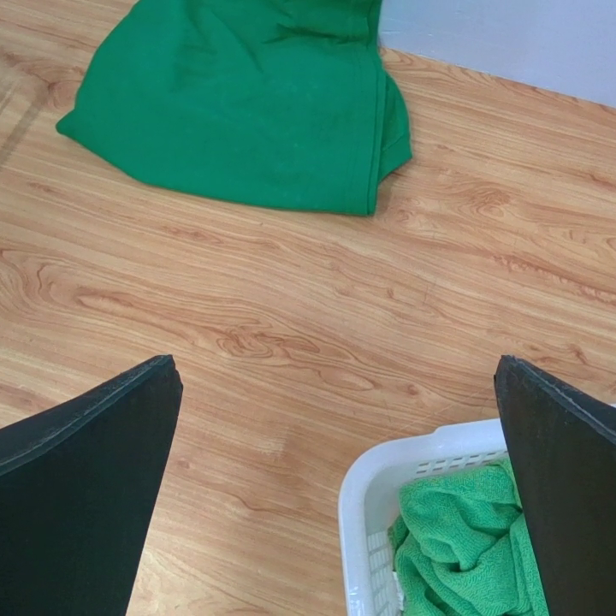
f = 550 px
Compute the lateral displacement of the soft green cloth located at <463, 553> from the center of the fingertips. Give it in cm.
right: 7 centimetres
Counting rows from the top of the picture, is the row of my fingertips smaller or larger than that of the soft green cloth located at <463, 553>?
smaller
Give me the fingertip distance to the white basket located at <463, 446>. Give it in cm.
19 centimetres
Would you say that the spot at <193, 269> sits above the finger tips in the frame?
yes
